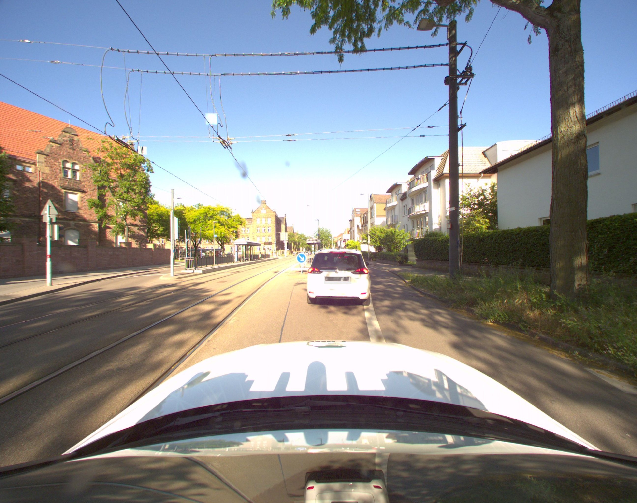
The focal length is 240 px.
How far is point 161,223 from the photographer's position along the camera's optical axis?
53.4 m

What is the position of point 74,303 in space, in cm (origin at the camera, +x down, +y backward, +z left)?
(171, -774, 808)

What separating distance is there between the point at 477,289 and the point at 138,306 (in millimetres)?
9961

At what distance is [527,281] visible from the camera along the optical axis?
5.42m

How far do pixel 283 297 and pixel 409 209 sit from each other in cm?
2465

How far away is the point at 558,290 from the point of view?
4634mm

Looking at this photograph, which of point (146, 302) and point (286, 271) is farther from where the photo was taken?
point (286, 271)

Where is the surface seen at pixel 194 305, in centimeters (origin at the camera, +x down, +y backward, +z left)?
(165, -726, 390)

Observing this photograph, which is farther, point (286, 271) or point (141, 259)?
point (141, 259)

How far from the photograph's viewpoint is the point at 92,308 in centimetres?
703

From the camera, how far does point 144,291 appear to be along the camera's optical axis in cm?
1010

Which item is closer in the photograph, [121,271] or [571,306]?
[571,306]

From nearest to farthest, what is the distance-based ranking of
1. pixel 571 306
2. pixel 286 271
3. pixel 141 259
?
pixel 571 306 < pixel 286 271 < pixel 141 259

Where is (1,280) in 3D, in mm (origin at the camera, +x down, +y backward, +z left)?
(1675, -13518, 18245)

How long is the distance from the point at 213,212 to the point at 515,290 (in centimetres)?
5607

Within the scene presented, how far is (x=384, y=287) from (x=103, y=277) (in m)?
17.4

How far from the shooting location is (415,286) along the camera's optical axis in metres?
9.87

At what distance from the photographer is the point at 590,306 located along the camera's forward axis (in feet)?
14.0

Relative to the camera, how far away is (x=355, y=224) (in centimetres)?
6695

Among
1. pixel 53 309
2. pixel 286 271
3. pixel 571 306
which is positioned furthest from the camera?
pixel 286 271

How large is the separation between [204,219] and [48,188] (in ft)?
85.9

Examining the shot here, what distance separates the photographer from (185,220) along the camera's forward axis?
5133cm

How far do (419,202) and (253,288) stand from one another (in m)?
23.5
